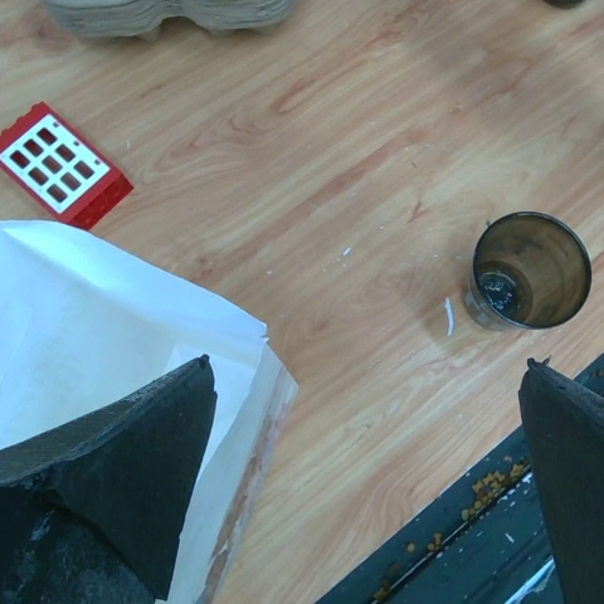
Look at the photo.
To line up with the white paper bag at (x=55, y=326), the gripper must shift left.
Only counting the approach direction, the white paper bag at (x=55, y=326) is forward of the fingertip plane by 4.4 cm.
